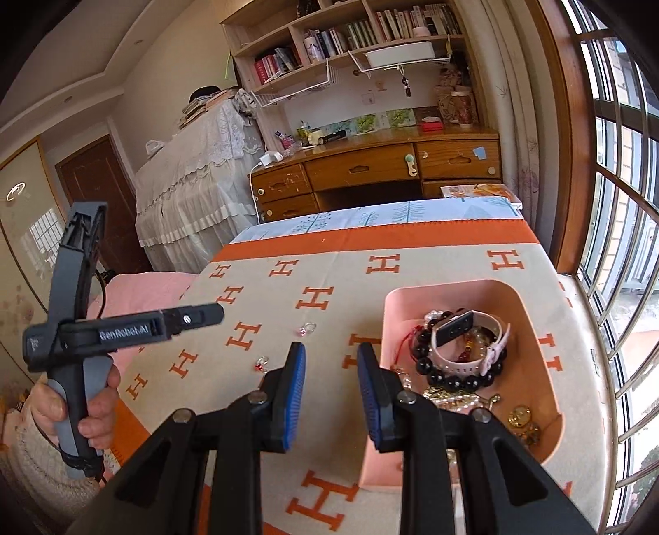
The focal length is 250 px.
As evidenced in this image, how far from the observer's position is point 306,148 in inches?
49.57

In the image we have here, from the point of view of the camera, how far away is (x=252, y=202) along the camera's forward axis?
134.2 centimetres

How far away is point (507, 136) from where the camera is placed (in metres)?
0.617

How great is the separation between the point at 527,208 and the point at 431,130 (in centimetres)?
51.1

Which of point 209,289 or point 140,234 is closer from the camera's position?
point 209,289

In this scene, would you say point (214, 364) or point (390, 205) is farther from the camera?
point (390, 205)

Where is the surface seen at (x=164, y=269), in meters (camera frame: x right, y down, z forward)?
(-1.552, -0.130, 1.981)

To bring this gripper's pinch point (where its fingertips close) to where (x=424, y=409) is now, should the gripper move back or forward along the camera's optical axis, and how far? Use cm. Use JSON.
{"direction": "back", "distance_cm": 5.8}

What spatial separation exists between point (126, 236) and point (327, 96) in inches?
117.45

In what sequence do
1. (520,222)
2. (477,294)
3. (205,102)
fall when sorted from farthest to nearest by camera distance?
(205,102) > (520,222) > (477,294)

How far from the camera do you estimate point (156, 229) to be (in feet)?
5.384

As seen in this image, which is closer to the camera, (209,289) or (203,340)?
(203,340)

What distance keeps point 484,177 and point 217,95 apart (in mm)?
1502

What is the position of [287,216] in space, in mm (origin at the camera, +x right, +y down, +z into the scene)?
(-225, -351, 1268)

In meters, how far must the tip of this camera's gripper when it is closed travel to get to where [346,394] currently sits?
0.108

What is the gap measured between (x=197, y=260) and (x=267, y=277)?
4.810ft

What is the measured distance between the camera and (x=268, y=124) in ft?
4.104

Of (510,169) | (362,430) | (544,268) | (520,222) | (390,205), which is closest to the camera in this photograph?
(362,430)

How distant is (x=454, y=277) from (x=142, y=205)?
8.089 feet

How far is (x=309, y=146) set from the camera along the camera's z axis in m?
1.304

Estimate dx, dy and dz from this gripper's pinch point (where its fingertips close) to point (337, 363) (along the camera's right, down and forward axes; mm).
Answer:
(6, 44, 116)

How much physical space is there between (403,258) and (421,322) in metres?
0.126

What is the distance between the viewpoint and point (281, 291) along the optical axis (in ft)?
1.229

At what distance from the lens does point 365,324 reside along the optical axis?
275mm

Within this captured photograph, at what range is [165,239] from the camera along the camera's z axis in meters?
1.614

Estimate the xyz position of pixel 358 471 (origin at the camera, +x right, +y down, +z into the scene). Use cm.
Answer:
(2.1, 14.5, 15.5)

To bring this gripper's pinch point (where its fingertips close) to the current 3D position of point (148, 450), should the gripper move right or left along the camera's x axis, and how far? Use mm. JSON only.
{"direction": "left", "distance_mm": 53}
